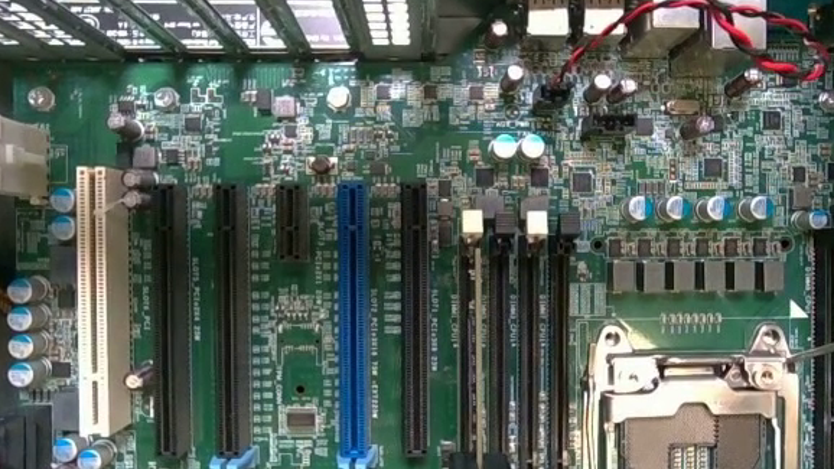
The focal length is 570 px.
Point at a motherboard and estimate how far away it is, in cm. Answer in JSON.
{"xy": [318, 279], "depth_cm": 19.6}
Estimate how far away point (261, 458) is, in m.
0.20
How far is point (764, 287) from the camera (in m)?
0.19
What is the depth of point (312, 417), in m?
0.20
